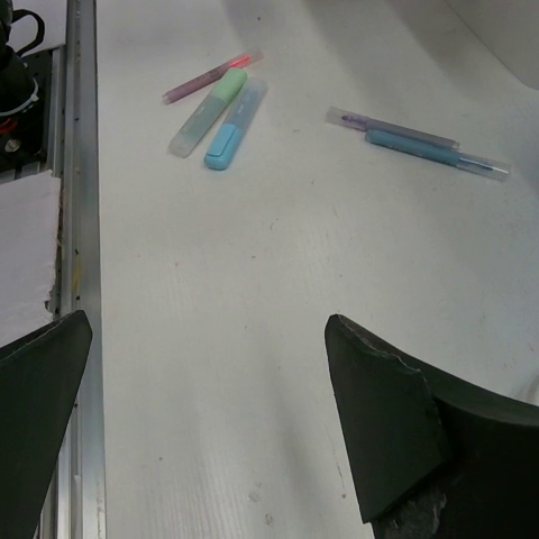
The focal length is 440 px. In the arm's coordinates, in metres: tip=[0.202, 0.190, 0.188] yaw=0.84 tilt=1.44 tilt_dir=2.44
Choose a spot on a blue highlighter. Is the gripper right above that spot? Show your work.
Blue highlighter: pixel (222, 148)
Spot straight below the gripper: (260, 433)
Error right in the image ≈ -0.025 m
Error up in the image ≈ 0.251 m
Image right, in the arm's axes = (cos(yaw), sin(yaw)) = (cos(0.84), sin(0.84)) = (0.667, 0.745)
Image up, in the arm's axes = (-sin(yaw), cos(yaw)) = (-0.745, 0.667)
Move = error right × image right + error up × image up = -0.025 × (0.667, 0.745) + 0.251 × (-0.745, 0.667) = (-0.204, 0.149) m
New position = tip + move = (0.202, 0.190) + (-0.204, 0.149) = (-0.002, 0.339) m
Distance to move = √((-0.204)² + 0.149²) = 0.253 m
Lined up (within 0.02 m)? 0.253 ≥ 0.02, so no
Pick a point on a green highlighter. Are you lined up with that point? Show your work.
Green highlighter: pixel (226, 90)
Spot straight below the gripper: (260, 433)
Error right in the image ≈ -0.022 m
Error up in the image ≈ 0.335 m
Image right, in the arm's axes = (cos(yaw), sin(yaw)) = (cos(0.84), sin(0.84)) = (0.667, 0.745)
Image up, in the arm's axes = (-sin(yaw), cos(yaw)) = (-0.745, 0.667)
Move = error right × image right + error up × image up = -0.022 × (0.667, 0.745) + 0.335 × (-0.745, 0.667) = (-0.264, 0.207) m
New position = tip + move = (0.202, 0.190) + (-0.264, 0.207) = (-0.062, 0.397) m
Distance to move = √((-0.264)² + 0.207²) = 0.335 m
Lined up (within 0.02 m)? 0.335 ≥ 0.02, so no
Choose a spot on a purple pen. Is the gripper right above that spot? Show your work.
Purple pen: pixel (250, 56)
Spot straight below the gripper: (260, 433)
Error right in the image ≈ 0.003 m
Error up in the image ≈ 0.401 m
Image right, in the arm's axes = (cos(yaw), sin(yaw)) = (cos(0.84), sin(0.84)) = (0.667, 0.745)
Image up, in the arm's axes = (-sin(yaw), cos(yaw)) = (-0.745, 0.667)
Move = error right × image right + error up × image up = 0.003 × (0.667, 0.745) + 0.401 × (-0.745, 0.667) = (-0.297, 0.270) m
New position = tip + move = (0.202, 0.190) + (-0.297, 0.270) = (-0.095, 0.460) m
Distance to move = √((-0.297)² + 0.270²) = 0.401 m
Lined up (within 0.02 m)? 0.401 ≥ 0.02, so no
